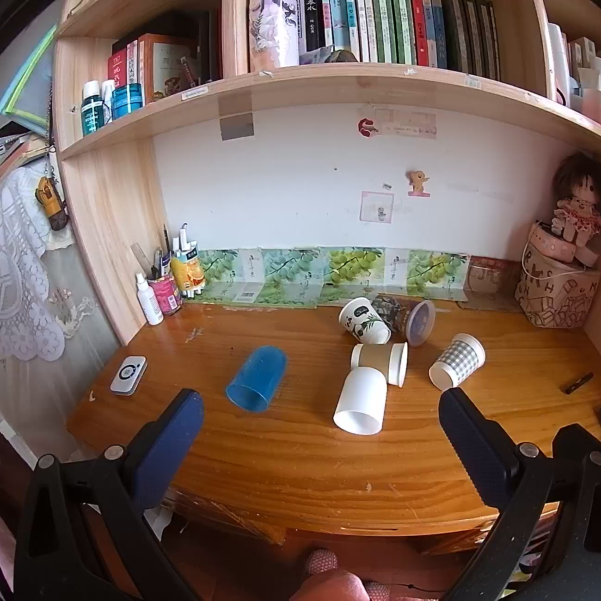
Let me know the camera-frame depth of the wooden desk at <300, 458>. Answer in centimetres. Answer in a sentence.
That's 34.7 cm.
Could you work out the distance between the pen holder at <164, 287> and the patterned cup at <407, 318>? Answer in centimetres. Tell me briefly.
54.8 cm
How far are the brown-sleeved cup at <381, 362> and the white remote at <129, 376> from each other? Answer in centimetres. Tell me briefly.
Roughly 46.7 cm in a straight line.
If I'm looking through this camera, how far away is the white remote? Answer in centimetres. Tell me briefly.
45.2 cm, roughly.
